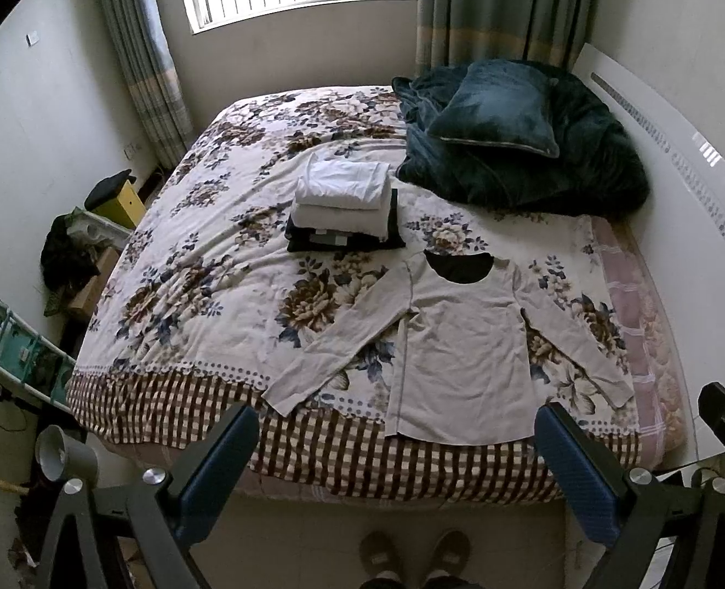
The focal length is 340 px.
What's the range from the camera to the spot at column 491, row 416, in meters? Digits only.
0.627

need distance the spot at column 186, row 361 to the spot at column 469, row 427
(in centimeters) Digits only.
68.2

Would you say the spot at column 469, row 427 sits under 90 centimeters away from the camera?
Yes.

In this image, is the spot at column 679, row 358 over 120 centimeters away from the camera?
No.

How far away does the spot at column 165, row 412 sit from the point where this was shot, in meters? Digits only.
0.679

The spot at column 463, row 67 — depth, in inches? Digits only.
46.7

